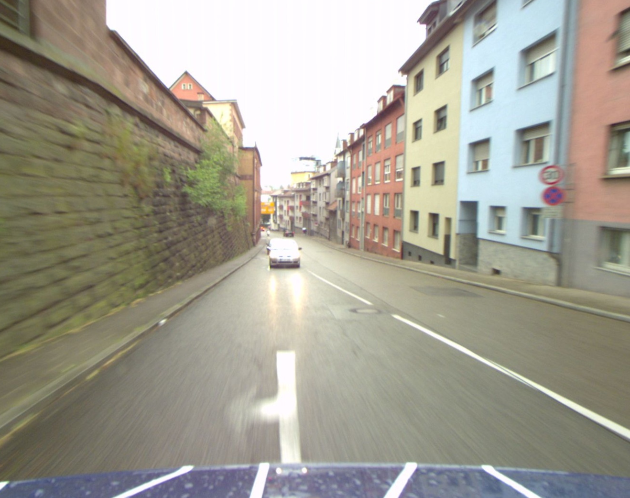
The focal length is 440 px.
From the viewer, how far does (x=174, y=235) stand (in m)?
14.6

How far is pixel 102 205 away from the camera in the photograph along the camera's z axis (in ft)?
28.8

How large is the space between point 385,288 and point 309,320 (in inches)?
240

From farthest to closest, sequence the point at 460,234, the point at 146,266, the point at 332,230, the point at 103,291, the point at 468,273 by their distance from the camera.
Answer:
the point at 332,230 > the point at 460,234 > the point at 468,273 > the point at 146,266 > the point at 103,291

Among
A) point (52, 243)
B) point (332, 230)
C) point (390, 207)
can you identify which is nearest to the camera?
point (52, 243)

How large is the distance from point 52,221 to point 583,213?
1347 centimetres

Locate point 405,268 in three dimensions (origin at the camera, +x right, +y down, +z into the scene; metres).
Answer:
(4.69, 1.03, 24.27)

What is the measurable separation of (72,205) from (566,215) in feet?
44.1

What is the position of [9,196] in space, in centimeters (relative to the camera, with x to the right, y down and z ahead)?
(-431, -74, 564)

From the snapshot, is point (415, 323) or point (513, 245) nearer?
point (415, 323)

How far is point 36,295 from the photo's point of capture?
584cm

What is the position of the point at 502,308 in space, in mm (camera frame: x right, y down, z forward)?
(4284, 1391, 10779)

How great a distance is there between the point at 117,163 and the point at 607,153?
12515 millimetres

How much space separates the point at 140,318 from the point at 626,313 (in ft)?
33.5

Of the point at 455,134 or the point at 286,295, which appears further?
the point at 455,134

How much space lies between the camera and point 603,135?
1246 centimetres

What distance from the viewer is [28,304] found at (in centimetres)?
563

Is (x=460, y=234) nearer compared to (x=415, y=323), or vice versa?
(x=415, y=323)

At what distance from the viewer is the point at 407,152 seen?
1175 inches

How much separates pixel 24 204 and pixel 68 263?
1.30m

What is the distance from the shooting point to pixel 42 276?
6.10 metres

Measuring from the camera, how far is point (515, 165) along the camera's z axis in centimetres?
1656

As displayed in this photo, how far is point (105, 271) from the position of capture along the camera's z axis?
841 cm
